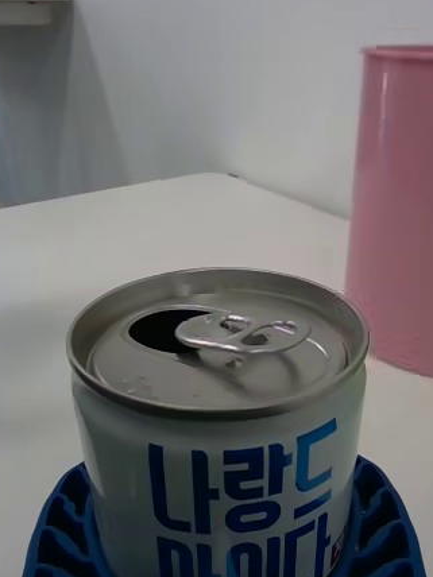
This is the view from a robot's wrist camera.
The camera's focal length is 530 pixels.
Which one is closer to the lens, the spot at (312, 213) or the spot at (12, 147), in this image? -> Checking the spot at (312, 213) against the spot at (12, 147), the one with less depth is the spot at (312, 213).
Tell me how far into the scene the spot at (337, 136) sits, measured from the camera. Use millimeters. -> The z-distance from the camera to the spot at (337, 136) is 712 millimeters.
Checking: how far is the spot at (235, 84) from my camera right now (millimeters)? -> The spot at (235, 84) sits 862 millimeters from the camera.
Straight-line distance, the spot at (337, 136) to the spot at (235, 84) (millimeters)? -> The real-world distance between the spot at (337, 136) and the spot at (235, 84) is approximately 237 millimeters.
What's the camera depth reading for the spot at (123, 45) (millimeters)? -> Relative to the camera, the spot at (123, 45) sits at a depth of 1130 millimeters.
